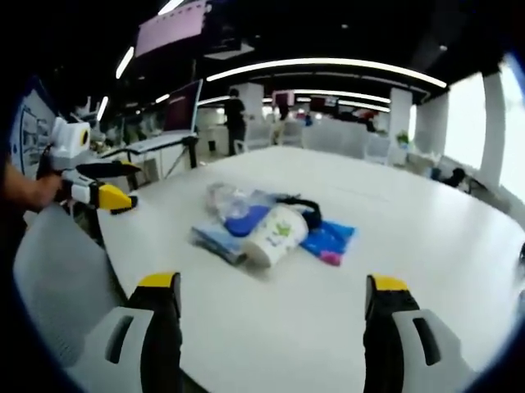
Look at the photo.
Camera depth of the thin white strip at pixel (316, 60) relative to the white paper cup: farther.
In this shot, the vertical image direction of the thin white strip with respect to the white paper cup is up.
